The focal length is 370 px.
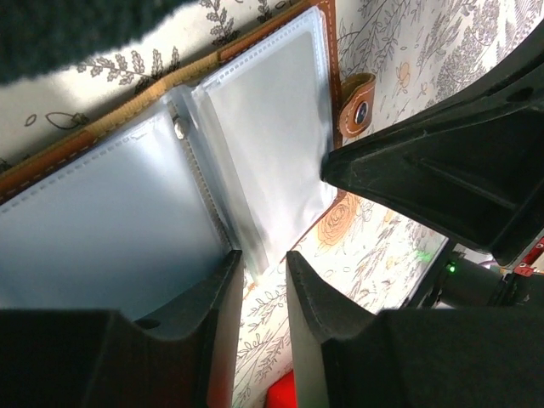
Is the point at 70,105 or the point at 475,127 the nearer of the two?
the point at 70,105

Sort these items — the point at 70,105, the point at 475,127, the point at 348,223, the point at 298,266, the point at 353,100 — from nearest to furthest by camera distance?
the point at 70,105, the point at 298,266, the point at 475,127, the point at 353,100, the point at 348,223

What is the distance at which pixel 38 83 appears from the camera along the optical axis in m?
0.082

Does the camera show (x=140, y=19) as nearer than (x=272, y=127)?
Yes

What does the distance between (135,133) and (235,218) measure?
0.168ft

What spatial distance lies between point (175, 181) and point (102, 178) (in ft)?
0.079

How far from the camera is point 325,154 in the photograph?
0.554 feet

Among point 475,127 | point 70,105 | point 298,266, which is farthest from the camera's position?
point 475,127

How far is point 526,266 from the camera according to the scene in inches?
5.85

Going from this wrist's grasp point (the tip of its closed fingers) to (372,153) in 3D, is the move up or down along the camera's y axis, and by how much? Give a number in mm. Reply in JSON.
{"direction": "up", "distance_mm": 42}

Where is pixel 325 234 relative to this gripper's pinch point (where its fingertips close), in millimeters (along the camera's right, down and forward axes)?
(34, -3, 63)

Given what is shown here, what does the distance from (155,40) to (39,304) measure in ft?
0.256

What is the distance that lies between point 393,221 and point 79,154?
24.4 centimetres

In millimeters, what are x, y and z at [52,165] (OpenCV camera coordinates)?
(-54, -10, 90)

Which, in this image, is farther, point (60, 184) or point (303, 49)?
point (303, 49)

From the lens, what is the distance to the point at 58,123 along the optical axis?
88 mm

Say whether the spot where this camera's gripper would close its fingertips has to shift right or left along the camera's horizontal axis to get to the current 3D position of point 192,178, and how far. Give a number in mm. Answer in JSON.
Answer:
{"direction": "left", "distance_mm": 24}

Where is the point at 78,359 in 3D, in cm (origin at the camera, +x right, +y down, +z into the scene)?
(-1.7, 1.4, 3.1)

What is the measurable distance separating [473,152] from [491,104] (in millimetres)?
20

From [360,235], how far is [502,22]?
22.7cm

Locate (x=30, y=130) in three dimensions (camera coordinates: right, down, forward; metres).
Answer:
(-0.057, -0.017, 0.085)

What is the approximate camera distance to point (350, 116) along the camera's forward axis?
0.567 feet

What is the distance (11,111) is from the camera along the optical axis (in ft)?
0.265

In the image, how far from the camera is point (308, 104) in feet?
0.489

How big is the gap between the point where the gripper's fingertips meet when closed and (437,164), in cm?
8.1

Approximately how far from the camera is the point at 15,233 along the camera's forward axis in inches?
3.43

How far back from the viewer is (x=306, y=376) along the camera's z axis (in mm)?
83
